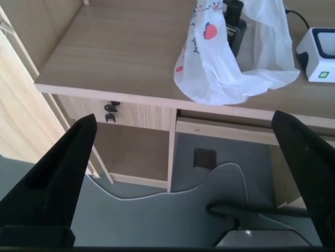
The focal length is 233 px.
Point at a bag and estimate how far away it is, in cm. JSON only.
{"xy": [218, 66], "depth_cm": 39.9}
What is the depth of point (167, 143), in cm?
109.9
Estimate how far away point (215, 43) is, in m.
0.396
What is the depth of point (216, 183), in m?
1.123
